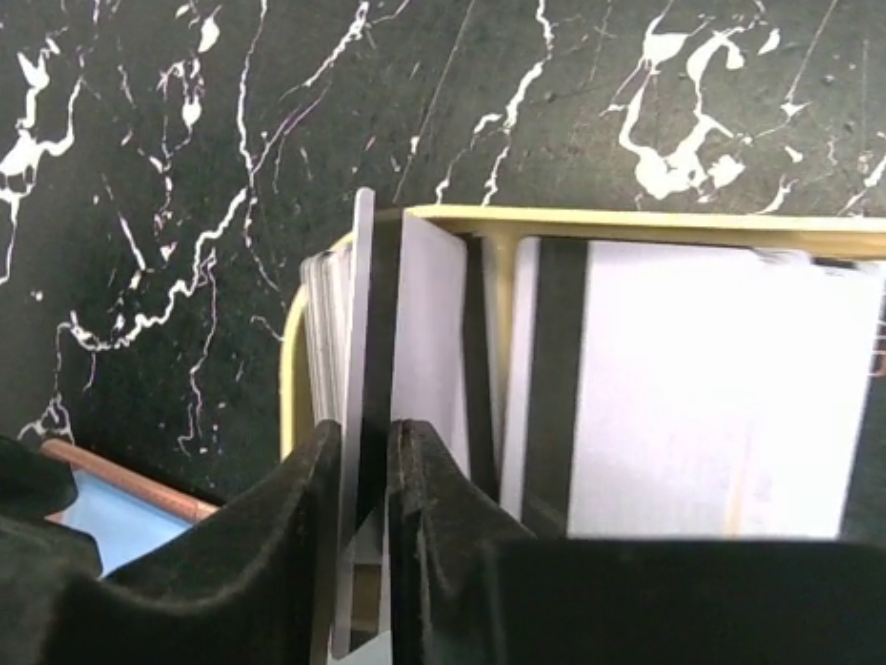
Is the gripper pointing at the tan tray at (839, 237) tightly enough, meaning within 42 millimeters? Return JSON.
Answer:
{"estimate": false}
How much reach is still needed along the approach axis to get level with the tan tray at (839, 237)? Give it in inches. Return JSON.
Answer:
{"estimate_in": 1.5}
